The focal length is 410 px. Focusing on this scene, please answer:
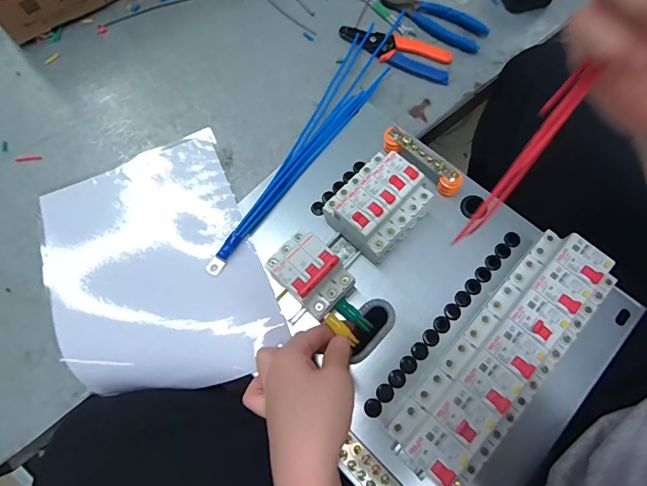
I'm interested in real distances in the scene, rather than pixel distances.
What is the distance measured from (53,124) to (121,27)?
0.558 feet

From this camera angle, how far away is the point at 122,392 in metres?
0.430

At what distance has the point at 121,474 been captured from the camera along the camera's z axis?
0.395m

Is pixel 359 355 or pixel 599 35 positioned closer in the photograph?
pixel 599 35

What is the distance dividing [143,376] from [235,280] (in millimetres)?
131

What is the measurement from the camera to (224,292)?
0.454m

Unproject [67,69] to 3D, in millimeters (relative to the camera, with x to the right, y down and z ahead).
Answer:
(-350, -240, 570)

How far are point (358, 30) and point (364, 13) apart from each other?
0.039 meters

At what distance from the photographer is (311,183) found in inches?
19.33

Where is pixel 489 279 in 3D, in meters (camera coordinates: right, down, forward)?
(0.181, 0.039, 0.436)

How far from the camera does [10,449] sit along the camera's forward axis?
1.411ft

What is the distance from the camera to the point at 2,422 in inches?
17.35

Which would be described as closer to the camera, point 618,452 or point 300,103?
point 618,452

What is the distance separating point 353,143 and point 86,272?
0.329 meters

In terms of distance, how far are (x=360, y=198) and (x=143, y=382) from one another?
290mm

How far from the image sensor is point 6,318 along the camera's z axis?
18.50 inches

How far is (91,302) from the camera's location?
1.419ft

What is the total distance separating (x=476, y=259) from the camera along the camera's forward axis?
17.51 inches

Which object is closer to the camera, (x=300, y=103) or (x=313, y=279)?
(x=313, y=279)

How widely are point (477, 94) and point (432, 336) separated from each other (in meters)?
0.334

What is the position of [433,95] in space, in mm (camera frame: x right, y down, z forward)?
(151, -202, 540)

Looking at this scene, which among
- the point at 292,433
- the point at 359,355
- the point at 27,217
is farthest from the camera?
the point at 27,217

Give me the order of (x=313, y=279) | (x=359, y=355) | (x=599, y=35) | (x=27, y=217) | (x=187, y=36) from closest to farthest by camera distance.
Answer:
(x=599, y=35), (x=313, y=279), (x=359, y=355), (x=27, y=217), (x=187, y=36)
